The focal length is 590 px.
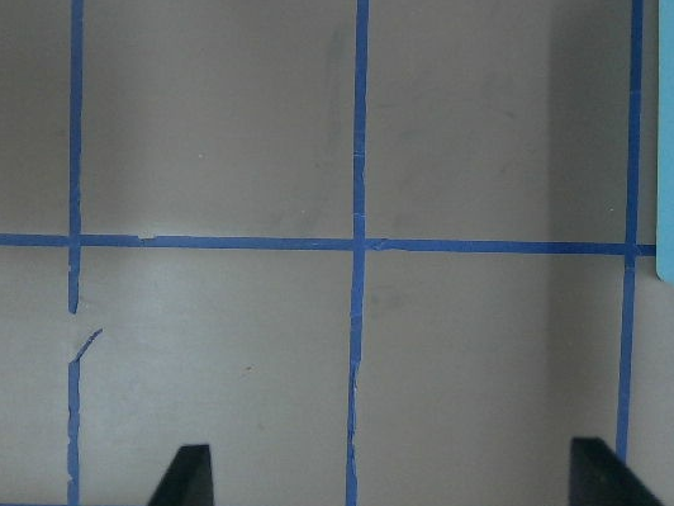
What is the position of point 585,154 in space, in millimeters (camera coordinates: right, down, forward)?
(217, -86, 509)

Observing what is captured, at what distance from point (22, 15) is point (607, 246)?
0.543m

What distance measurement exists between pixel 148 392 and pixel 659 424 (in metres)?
0.453

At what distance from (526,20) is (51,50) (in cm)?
40.8

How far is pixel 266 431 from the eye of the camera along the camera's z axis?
524 millimetres

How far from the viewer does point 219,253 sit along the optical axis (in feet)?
1.686

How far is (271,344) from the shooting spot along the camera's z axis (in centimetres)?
51.9

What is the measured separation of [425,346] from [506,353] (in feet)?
0.236

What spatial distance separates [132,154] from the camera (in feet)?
1.669

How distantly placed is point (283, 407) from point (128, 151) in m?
0.260

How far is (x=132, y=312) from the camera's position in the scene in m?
0.517

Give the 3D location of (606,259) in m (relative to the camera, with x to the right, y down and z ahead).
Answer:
(0.236, 0.006, 0.515)

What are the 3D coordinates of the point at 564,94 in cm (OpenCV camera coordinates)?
(19.7, -13.7, 50.6)

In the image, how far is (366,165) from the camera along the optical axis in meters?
0.510

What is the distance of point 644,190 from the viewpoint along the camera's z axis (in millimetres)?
511

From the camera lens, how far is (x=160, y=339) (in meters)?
0.519

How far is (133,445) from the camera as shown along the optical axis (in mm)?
525

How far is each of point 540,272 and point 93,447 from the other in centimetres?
42.2
